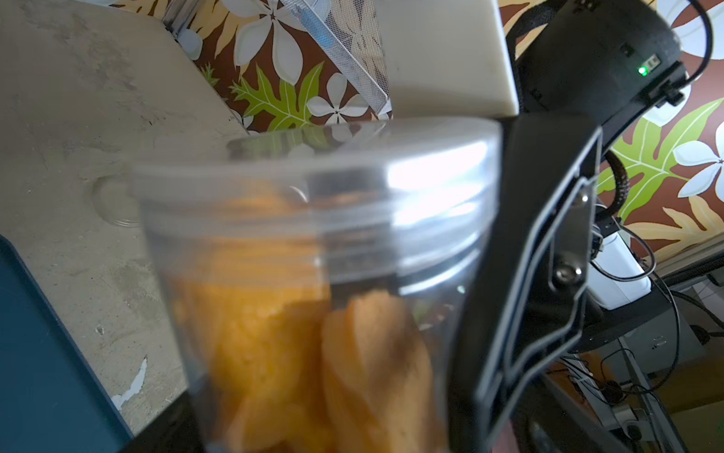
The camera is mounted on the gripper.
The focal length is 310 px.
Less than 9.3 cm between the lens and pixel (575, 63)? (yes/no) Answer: no
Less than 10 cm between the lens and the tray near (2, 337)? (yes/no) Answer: no
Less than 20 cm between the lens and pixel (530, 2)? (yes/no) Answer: no
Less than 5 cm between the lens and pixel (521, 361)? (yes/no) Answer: no
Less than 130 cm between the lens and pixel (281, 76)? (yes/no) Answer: yes
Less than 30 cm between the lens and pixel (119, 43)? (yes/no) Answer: no
